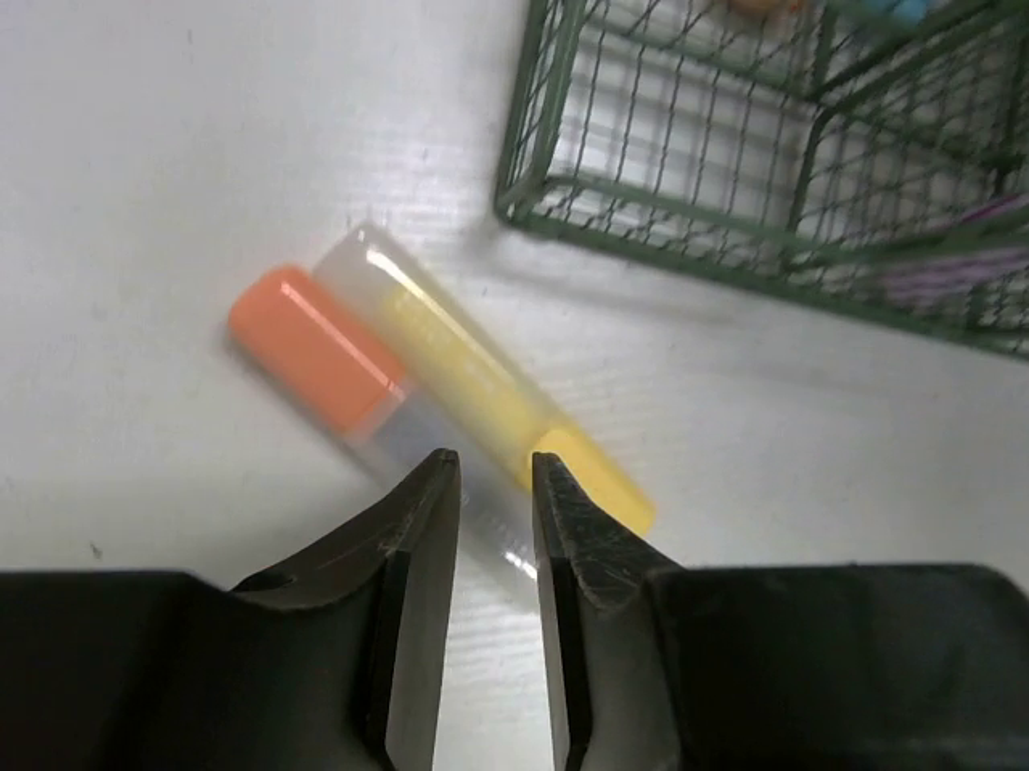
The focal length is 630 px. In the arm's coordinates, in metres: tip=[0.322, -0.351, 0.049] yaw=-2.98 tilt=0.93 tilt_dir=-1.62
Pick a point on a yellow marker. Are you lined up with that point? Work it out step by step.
Yellow marker: at (508, 416)
Where the gripper would land if it went straight down: (474, 455)
Offset right in the image ≈ 0.009 m
Offset up in the image ≈ 0.011 m
Image right, in the arm's axes = (cos(yaw), sin(yaw)) = (cos(-2.98), sin(-2.98)) = (-0.987, -0.161)
Image up, in the arm's axes = (-sin(yaw), cos(yaw)) = (0.161, -0.987)
Move = offset right × image right + offset up × image up = 0.009 × (-0.987, -0.161) + 0.011 × (0.161, -0.987) = (-0.007, -0.012) m
Target = tip + move = (0.322, -0.351) + (-0.007, -0.012) = (0.315, -0.363) m
Length of the move = √((-0.007)² + (-0.012)²) = 0.014 m
Lined up (within 0.02 m)? 0.014 < 0.02, so yes
